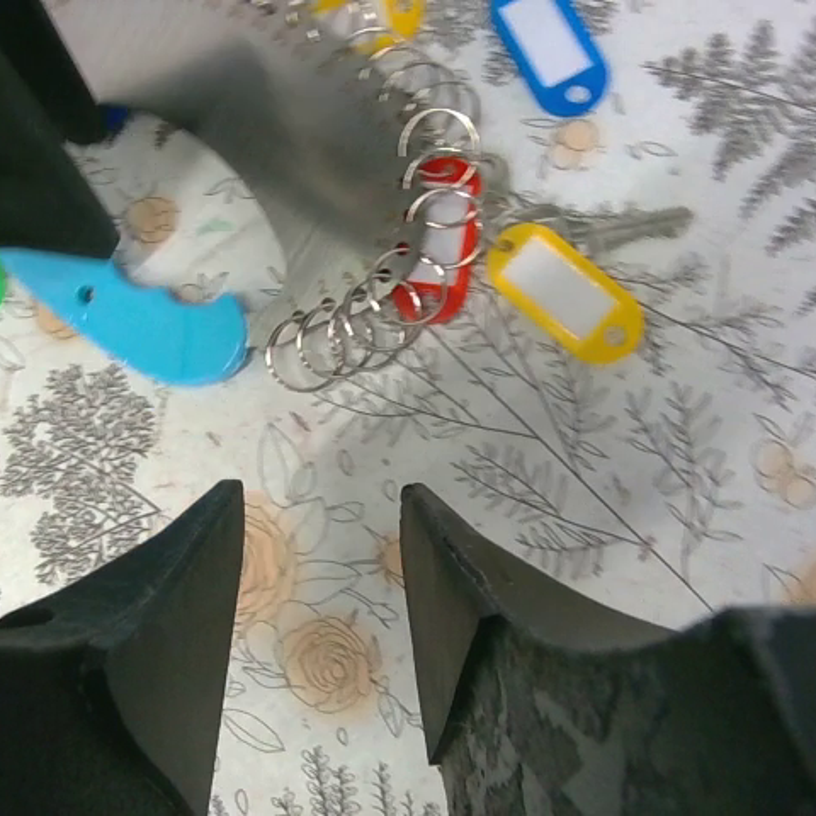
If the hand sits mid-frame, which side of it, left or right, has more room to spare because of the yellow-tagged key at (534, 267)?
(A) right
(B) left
(B) left
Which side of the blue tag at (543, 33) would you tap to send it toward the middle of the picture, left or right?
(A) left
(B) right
(B) right
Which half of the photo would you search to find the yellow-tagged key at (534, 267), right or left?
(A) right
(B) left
(A) right
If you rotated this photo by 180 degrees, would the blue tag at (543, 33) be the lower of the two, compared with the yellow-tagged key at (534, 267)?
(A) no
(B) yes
(B) yes
